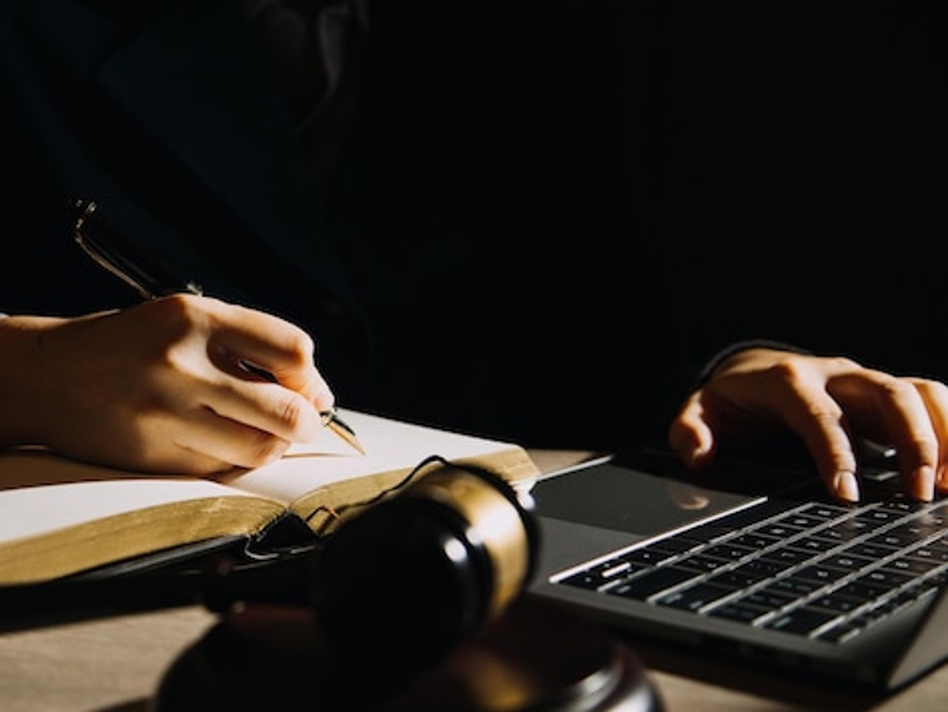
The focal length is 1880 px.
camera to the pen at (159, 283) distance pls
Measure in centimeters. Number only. 71.7
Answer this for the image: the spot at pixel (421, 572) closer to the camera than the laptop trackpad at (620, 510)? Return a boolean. True
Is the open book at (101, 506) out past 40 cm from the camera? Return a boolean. True
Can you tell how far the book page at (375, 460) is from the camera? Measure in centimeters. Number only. 69.0
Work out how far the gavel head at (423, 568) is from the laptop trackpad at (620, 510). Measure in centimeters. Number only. 24.3
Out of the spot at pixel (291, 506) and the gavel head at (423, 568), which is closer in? gavel head at (423, 568)
